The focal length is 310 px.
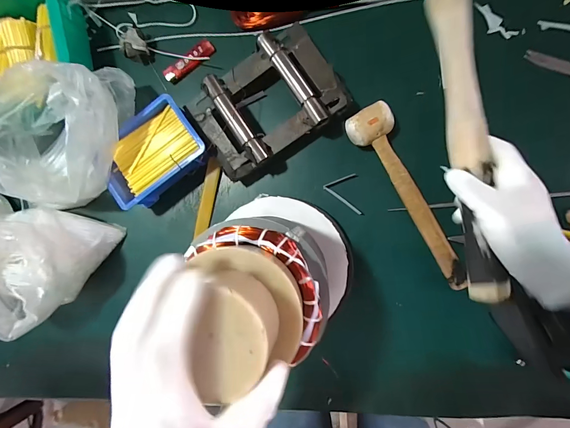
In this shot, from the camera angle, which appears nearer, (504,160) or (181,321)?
(181,321)

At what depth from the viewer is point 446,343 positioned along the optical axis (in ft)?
1.34

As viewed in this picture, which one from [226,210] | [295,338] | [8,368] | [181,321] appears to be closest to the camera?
[181,321]

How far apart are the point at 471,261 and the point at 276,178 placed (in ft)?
0.87

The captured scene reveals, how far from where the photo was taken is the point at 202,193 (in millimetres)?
465

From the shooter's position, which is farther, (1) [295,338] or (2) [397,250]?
(2) [397,250]

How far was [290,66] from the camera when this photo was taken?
402mm

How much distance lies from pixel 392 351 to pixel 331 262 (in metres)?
0.15

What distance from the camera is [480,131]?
12.25 inches

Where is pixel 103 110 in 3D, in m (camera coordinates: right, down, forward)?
(-0.221, -0.126, 0.371)

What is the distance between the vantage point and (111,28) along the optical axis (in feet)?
1.53

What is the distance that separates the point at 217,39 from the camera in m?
0.45

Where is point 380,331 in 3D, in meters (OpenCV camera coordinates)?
(0.136, 0.168, 0.434)

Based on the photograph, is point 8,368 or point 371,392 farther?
point 8,368

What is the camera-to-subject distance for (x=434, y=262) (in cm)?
41.2

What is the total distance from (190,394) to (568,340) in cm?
30.7

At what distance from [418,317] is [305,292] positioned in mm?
239

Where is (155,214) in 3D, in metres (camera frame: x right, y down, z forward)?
(-0.201, 0.000, 0.476)

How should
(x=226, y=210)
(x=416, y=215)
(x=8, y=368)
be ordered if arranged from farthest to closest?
(x=8, y=368) > (x=226, y=210) > (x=416, y=215)

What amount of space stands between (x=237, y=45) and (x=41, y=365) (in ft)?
2.18

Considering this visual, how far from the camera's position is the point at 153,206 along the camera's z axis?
1.578 ft

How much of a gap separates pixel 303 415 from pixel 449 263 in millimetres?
452

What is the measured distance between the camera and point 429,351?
1.358ft
